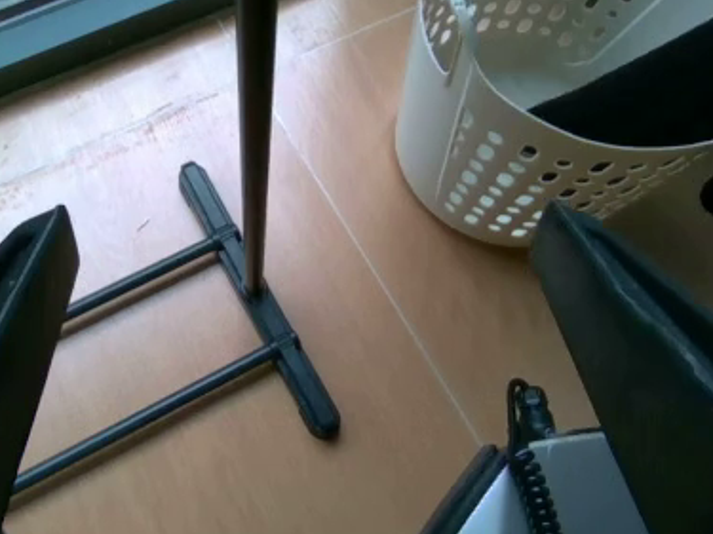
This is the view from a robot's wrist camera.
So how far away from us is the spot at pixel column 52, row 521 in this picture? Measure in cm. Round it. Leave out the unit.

70

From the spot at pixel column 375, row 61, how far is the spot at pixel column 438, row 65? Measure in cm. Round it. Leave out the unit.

41

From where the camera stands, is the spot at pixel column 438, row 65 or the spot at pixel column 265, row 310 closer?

spot at pixel column 438, row 65

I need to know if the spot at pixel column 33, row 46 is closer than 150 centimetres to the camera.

Yep.

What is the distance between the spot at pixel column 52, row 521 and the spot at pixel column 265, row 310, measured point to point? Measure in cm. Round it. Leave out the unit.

36

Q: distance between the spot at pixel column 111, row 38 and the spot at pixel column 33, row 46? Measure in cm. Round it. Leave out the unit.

12

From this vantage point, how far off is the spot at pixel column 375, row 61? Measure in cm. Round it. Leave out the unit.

103

